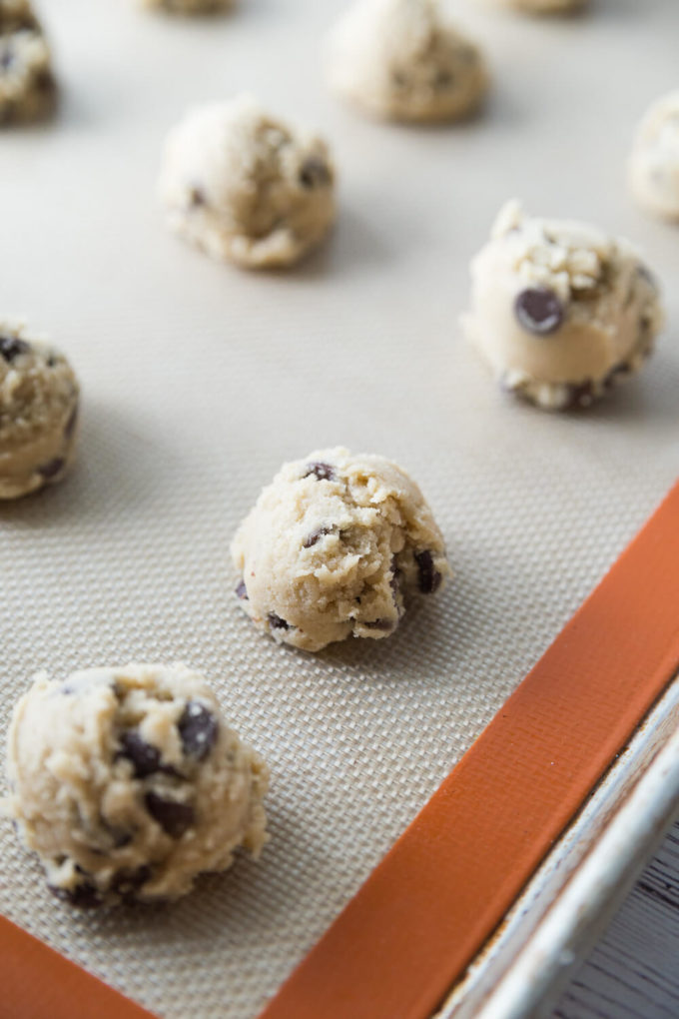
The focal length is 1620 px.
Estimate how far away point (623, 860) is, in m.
0.255
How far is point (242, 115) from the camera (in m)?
0.374
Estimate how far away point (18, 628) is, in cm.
30.6
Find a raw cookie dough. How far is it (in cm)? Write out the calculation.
Pixel: (337, 549)
Endpoints: (240, 600), (426, 505)
Size in the image = sqrt((426 - 240)^2 + (600 - 505)^2) = 209 px
True size: about 3.9 cm
Distance = focal length * true size / size in the image = 1620 * 3.9 / 209 = 30.2 cm
